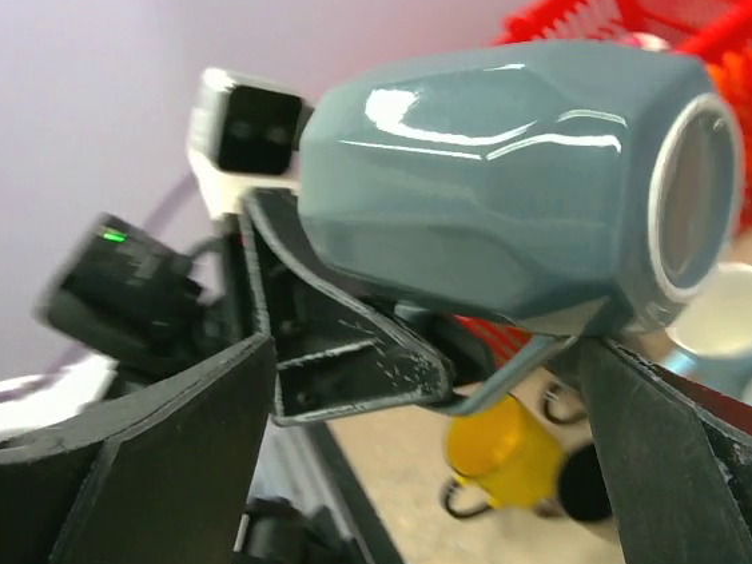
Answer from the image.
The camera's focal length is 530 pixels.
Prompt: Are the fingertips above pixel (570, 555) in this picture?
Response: yes

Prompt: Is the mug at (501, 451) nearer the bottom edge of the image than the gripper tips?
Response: yes

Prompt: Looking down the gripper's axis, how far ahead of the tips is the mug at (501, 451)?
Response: 4.3 inches

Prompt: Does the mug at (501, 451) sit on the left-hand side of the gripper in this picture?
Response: no

